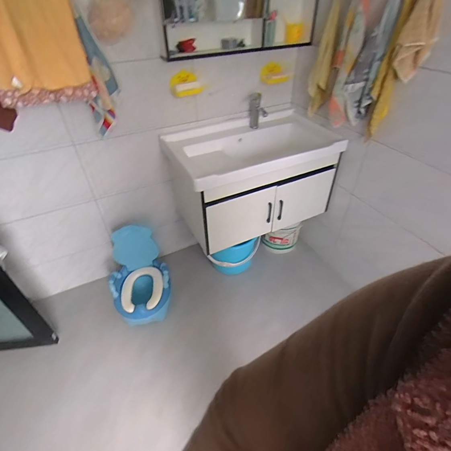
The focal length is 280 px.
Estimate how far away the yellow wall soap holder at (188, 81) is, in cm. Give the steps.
Opposite edges: (169, 87), (203, 87)
True span ≈ 16.3 cm
Span in the image = 203 - 169 = 34 px
Depth = focal length × true span / span in the image = 280 × 16.3 / 34 = 134.2 cm
